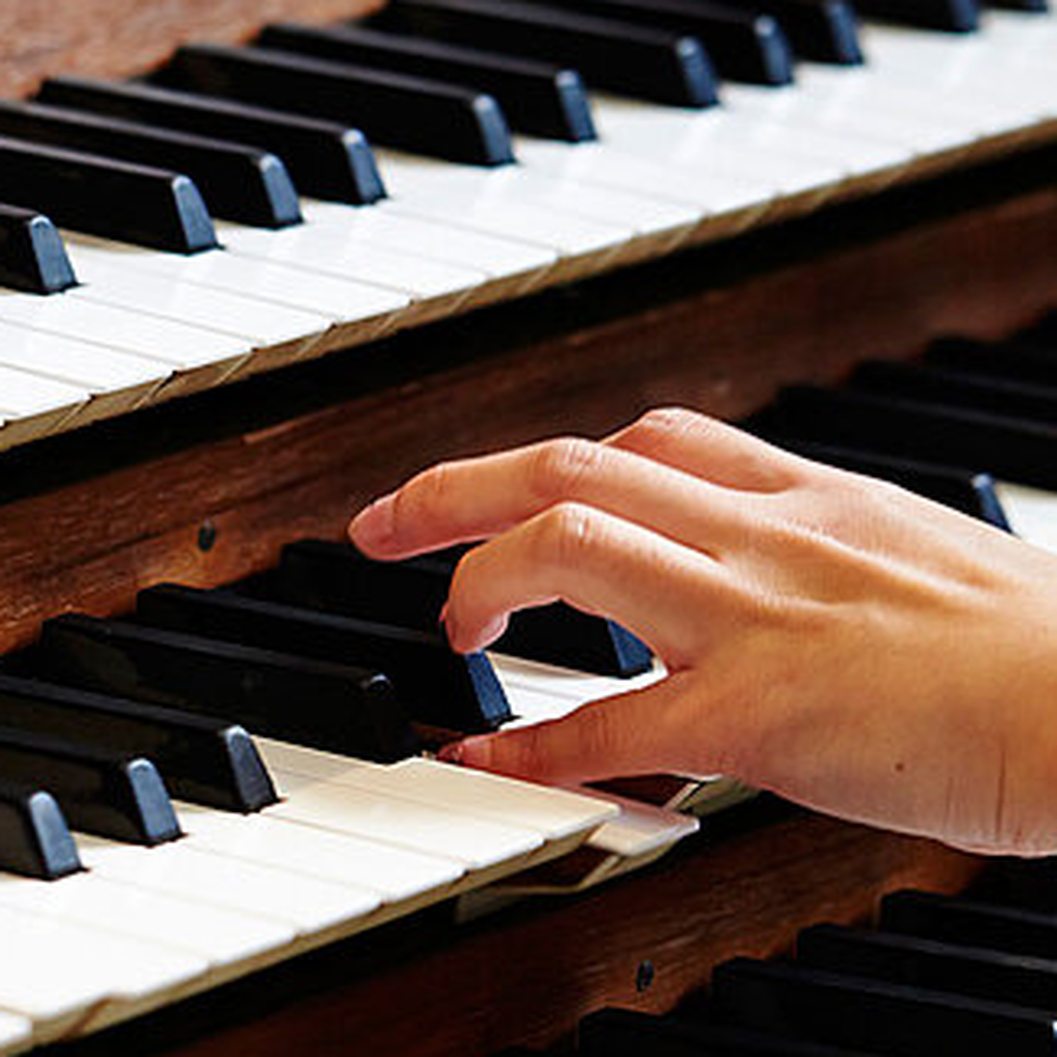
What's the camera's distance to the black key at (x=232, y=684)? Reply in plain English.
About 872 mm.

